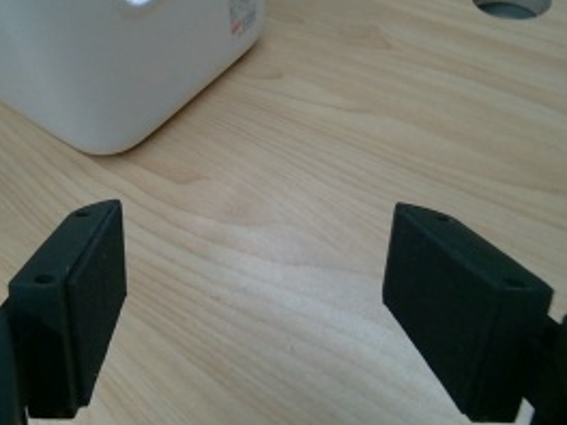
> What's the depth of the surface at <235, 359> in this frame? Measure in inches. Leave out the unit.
8.1
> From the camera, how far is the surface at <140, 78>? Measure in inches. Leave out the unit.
9.4
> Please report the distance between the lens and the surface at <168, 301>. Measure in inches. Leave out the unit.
8.7
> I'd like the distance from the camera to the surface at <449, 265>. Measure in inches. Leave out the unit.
3.4
